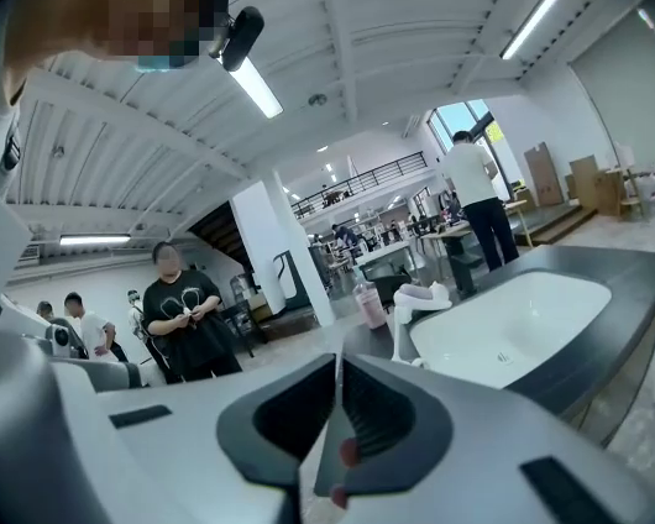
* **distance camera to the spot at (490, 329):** 0.3 m.
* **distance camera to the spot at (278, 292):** 3.4 m.
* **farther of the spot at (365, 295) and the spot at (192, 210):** The spot at (192, 210).
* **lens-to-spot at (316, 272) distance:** 2.8 m.
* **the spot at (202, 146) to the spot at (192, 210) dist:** 1.6 m.
